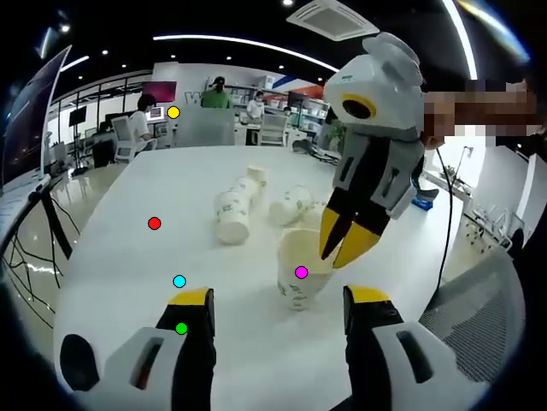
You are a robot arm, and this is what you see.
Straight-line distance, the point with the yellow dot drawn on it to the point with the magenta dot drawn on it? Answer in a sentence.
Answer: As the crow flies, the point with the yellow dot drawn on it to the point with the magenta dot drawn on it is 4693mm.
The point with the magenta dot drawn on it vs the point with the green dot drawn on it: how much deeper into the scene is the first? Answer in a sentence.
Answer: The depth gap between the point with the green dot drawn on it and the farther point with the magenta dot drawn on it is 109mm.
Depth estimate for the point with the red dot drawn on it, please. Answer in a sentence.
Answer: In this image, the depth of the point with the red dot drawn on it is roughly 319mm.
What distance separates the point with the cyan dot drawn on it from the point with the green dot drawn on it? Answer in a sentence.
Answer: The straight-line distance between the point with the cyan dot drawn on it and the point with the green dot drawn on it is 192mm.
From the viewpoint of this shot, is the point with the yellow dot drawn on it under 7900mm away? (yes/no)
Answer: Yes.
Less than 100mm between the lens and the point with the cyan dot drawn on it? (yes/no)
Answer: No.
